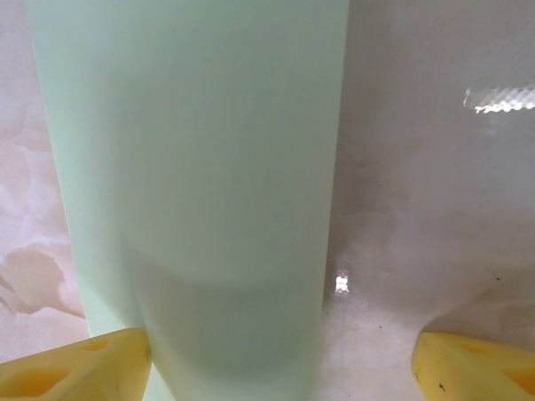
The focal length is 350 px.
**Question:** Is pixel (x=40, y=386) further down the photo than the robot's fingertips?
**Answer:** Yes

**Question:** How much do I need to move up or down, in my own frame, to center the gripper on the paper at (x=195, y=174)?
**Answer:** Up 4.8 cm

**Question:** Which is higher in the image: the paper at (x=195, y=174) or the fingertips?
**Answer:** The paper at (x=195, y=174)

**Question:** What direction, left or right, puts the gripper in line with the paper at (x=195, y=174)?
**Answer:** Left

